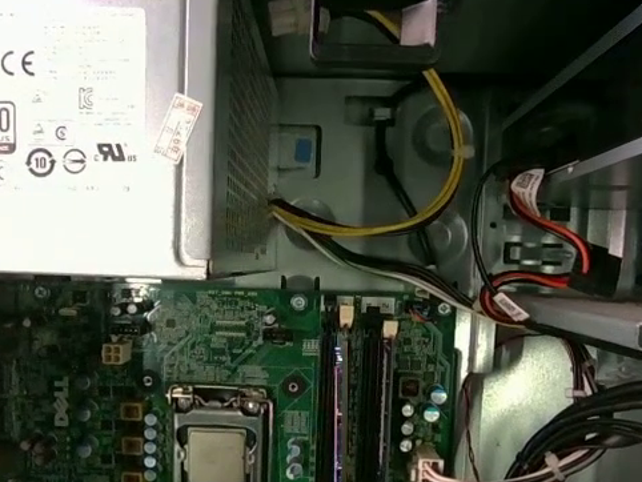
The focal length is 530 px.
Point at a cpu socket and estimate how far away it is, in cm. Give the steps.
Position in the image: (220, 421)
Opposite edges: (175, 451), (263, 451)
Size in the image = 263 - 175 = 88 px
Real size ≈ 4.5 cm
Distance from the camera = focal length · real size / size in the image = 530 · 4.5 / 88 = 27.1 cm
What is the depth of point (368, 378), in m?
0.26
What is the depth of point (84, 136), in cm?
12.3
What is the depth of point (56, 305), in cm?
27.2
